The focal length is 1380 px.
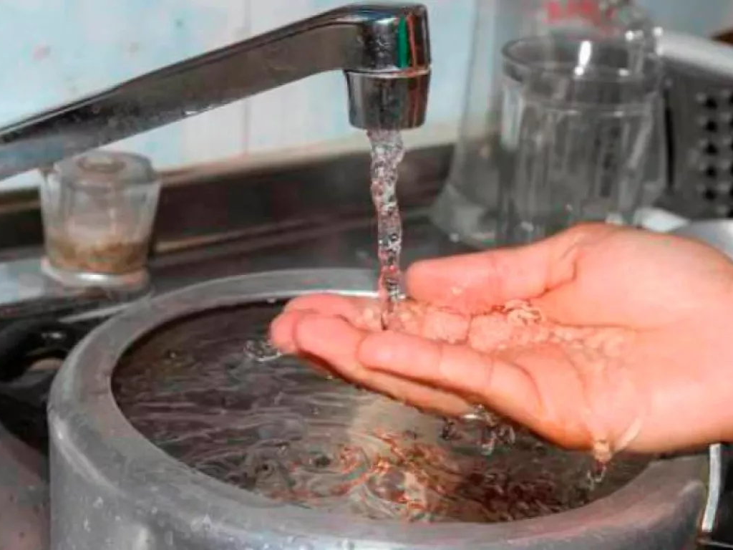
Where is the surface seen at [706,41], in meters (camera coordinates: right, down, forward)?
(0.22, -0.15, 0.88)

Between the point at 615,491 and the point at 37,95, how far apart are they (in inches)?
15.7

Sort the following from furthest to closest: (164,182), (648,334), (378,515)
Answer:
1. (164,182)
2. (648,334)
3. (378,515)

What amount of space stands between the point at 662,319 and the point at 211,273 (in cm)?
31

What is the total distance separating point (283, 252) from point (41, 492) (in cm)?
26

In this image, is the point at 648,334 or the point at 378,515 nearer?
the point at 378,515

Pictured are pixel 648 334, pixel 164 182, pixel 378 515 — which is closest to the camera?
pixel 378 515

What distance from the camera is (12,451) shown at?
24.0 inches

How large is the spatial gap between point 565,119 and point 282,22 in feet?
0.58

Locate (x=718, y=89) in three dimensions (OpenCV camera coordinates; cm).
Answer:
(22, -12, 86)

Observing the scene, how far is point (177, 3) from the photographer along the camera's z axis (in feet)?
2.42

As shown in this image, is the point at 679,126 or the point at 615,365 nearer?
the point at 615,365

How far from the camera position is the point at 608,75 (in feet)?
2.77

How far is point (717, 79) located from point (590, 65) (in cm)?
8

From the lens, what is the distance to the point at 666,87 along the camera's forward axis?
0.89 m

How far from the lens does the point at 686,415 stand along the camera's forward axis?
0.48 m

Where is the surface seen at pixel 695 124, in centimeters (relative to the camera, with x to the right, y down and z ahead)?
(21, -10, 88)

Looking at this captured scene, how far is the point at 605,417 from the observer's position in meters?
0.48

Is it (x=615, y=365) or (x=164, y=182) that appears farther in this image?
(x=164, y=182)

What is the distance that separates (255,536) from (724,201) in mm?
555

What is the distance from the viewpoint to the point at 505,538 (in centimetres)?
40

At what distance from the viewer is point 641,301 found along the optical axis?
0.54 meters

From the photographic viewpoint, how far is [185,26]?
745mm
